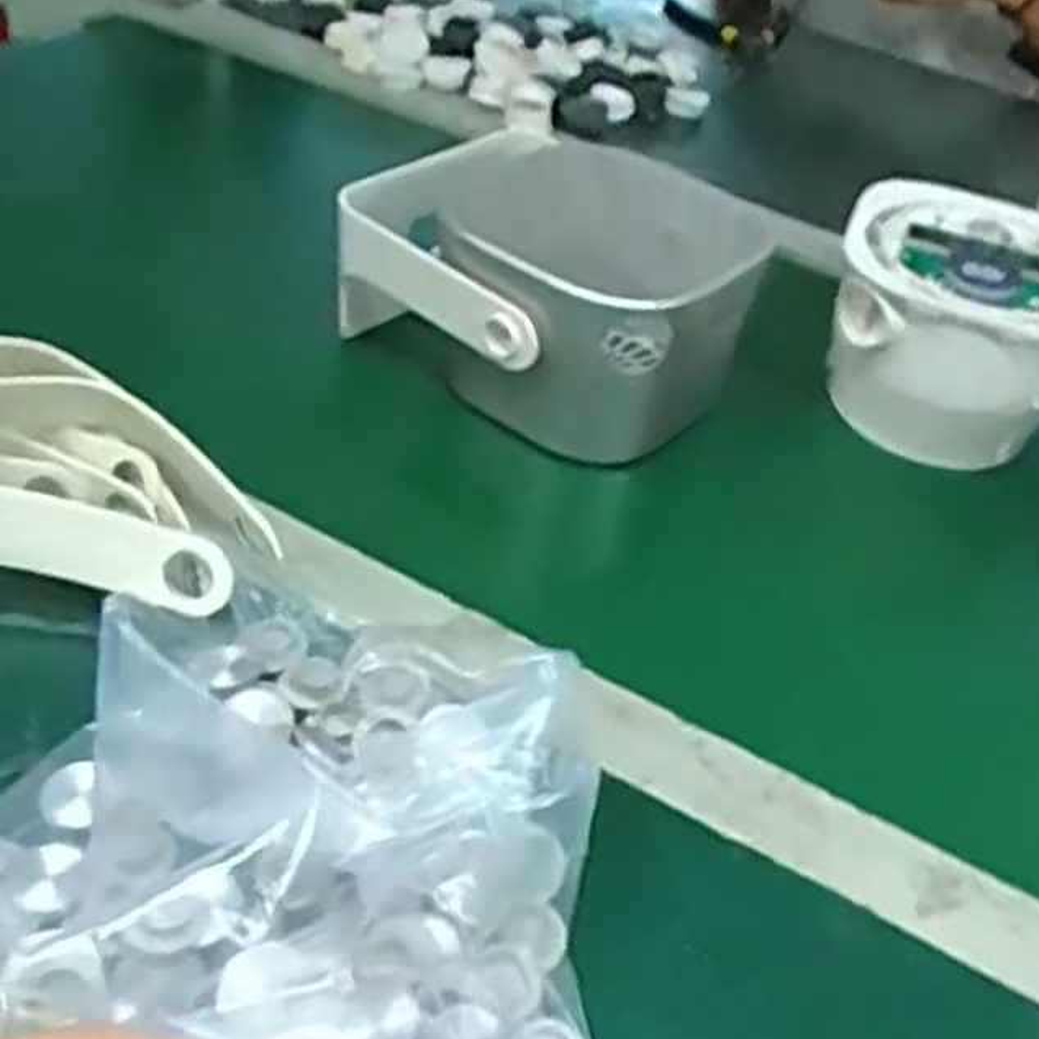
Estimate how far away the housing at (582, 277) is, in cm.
63.6
